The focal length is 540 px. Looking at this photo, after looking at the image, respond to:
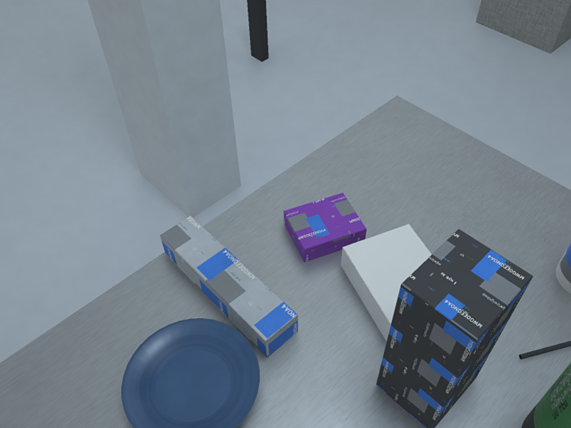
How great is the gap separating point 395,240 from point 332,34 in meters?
2.319

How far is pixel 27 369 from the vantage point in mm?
588

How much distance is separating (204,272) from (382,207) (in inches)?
10.29

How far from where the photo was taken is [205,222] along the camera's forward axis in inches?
76.64

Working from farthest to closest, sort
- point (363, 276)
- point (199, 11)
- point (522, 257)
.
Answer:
point (199, 11) → point (522, 257) → point (363, 276)

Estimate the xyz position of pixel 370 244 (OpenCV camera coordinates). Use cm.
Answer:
(10.1, 3.6, 64.4)

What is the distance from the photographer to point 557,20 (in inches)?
98.45

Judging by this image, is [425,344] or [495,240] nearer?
[425,344]

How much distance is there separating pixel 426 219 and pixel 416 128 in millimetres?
187

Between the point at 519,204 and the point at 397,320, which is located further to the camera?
the point at 519,204

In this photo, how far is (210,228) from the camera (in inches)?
28.12

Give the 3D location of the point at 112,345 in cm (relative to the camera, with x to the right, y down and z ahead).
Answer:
(-19.2, 14.6, 60.5)

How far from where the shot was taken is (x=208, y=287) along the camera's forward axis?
618 millimetres

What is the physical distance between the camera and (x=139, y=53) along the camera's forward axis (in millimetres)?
1512

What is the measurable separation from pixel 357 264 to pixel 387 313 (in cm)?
7.0

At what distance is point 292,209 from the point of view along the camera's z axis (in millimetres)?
697

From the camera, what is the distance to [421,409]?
523mm
